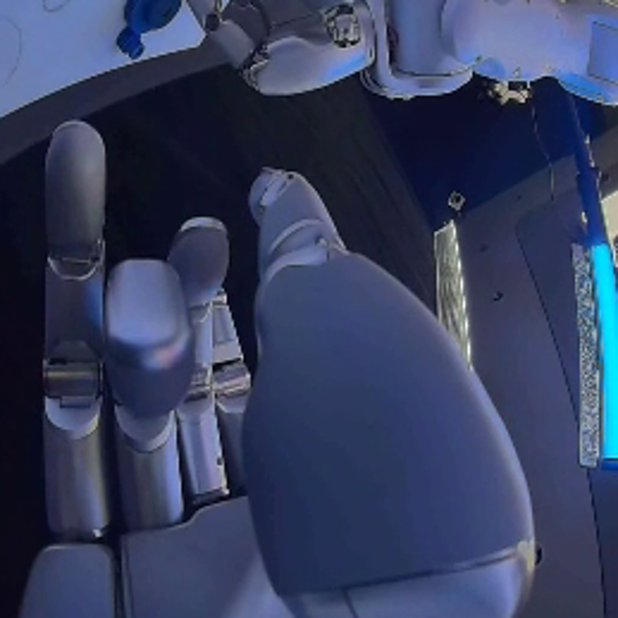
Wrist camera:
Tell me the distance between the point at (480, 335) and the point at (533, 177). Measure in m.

It's about 1.547 meters.

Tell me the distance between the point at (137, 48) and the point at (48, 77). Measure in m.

It's about 0.084 meters.

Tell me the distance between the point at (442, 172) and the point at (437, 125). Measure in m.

It's about 0.372 meters.

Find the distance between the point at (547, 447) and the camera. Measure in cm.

Around 152.8 centimeters.

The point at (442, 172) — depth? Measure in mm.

Close to 2845 millimeters.

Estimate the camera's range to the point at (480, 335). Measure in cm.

Estimated at 216.1 centimeters.

